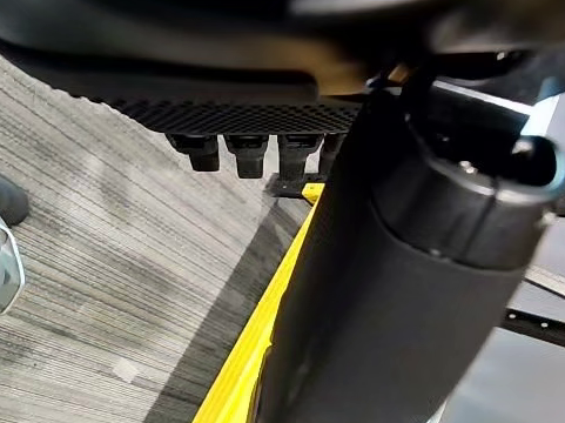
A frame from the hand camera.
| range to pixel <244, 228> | 28.6 inches |
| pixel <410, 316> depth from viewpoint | 2.7 inches |
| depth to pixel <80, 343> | 22.4 inches |
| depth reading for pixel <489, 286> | 2.5 inches |
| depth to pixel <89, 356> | 22.8 inches |
